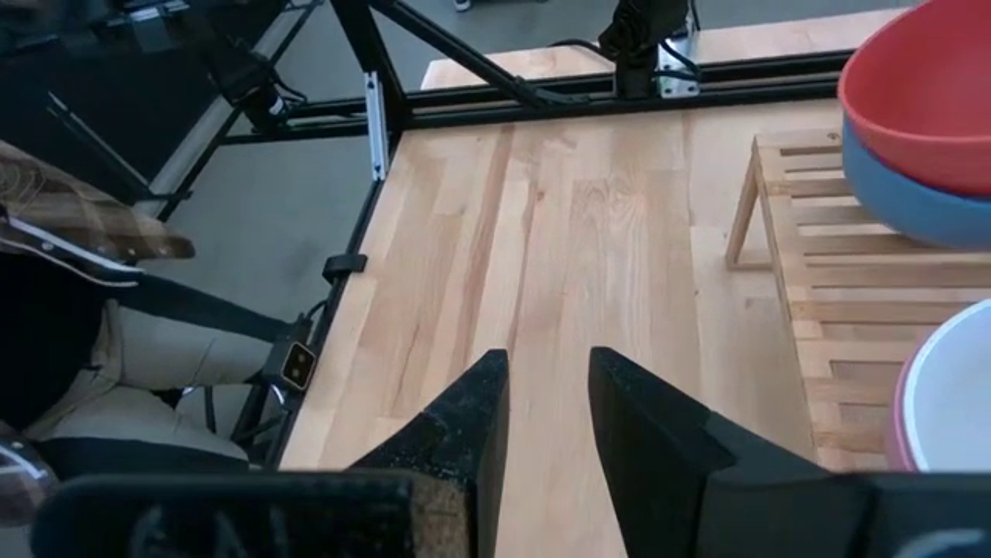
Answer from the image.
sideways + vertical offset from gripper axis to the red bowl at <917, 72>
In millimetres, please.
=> Right: 253 mm and up: 70 mm.
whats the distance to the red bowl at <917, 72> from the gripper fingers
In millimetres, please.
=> ~357 mm.
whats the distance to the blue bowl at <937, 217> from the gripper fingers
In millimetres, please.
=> ~279 mm.
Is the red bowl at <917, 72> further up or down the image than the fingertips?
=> Up.
